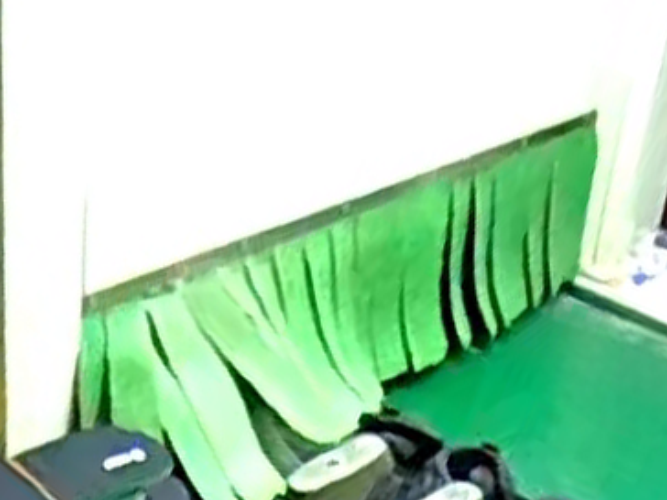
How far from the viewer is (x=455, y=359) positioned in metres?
1.627

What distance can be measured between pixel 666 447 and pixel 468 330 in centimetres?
34.4

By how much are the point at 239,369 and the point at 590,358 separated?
2.039 feet

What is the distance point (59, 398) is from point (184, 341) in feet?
0.411

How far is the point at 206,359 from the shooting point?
3.990 ft

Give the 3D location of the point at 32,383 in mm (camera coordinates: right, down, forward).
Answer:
(-239, 106, 1118)

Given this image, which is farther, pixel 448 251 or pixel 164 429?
pixel 448 251

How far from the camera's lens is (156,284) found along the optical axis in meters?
1.205

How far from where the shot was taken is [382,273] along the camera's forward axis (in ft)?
4.693

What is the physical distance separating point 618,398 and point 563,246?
20.1 cm

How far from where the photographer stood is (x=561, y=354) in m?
1.734

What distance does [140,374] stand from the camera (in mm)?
1168

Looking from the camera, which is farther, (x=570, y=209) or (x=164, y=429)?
(x=570, y=209)

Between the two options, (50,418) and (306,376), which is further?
(306,376)

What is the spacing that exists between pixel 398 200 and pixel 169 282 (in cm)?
30.1

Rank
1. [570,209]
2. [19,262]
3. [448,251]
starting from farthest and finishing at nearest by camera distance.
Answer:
[570,209]
[448,251]
[19,262]

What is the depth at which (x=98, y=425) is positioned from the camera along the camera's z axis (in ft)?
3.746

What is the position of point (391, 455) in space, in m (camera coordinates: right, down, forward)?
(0.048, 0.172, 1.184)

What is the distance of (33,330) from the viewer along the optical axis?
3.657 ft

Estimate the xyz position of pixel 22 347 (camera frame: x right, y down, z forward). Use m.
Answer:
(-0.245, 0.076, 1.112)

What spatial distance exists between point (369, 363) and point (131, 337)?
346 mm

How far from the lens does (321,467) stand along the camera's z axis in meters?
1.135

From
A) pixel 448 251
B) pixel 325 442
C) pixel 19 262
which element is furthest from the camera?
pixel 448 251
